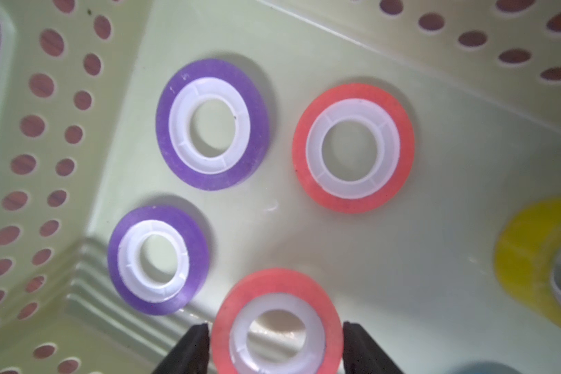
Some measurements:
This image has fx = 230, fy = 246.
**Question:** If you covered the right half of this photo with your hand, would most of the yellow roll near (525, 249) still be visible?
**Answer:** no

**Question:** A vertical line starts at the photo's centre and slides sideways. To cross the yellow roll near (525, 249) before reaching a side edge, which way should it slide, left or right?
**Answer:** right

